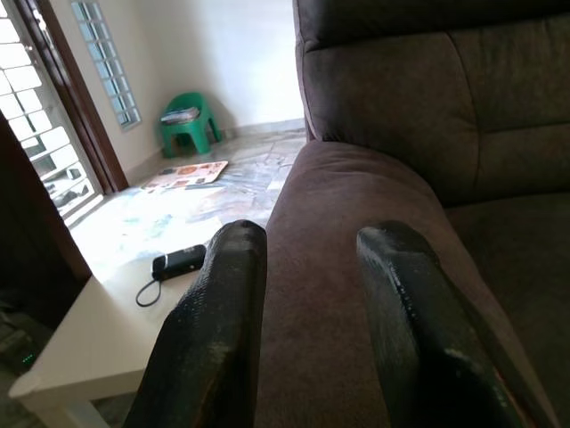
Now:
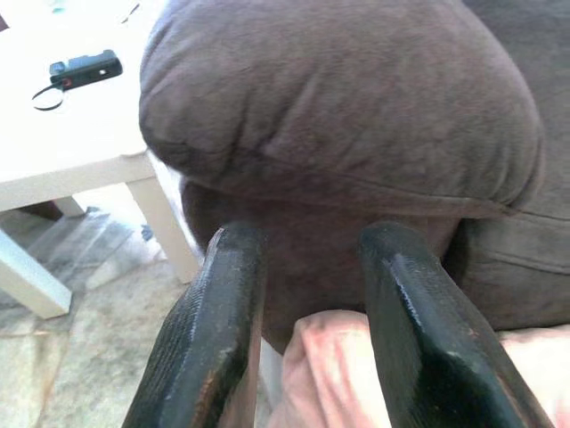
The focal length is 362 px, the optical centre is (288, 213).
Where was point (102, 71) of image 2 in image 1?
[192, 266]
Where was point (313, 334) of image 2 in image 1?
out of view
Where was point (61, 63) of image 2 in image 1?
[161, 259]
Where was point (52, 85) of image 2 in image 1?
[153, 280]
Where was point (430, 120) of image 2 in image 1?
out of view
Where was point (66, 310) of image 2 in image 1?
out of view
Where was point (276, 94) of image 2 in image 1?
out of view
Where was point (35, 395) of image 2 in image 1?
out of view
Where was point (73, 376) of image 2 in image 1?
out of view
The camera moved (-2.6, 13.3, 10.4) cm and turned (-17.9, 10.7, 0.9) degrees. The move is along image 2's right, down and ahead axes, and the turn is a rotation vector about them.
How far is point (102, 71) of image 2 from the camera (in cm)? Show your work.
Match in image 1: (192, 266)
Lens distortion: small
With the camera's turn undone = (192, 266) rotated by (17.9, -10.7, -0.9) degrees = (114, 154)
Parallax in y = 154 - 71 = 83 px
Pixels from centre = 154 - 213 = -59 px
Depth = (focal length * move down - pixels from centre * move ahead) / parallax = (362 * 13.3 - (-59) * 10.4) / 83 = (4814.6 - (-613.6)) / 83 = 5428.2 / 83 = 65.4 cm
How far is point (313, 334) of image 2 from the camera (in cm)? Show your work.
Match in image 1: out of view, so can't triangulate
Estimated depth ≈ 32.4 cm
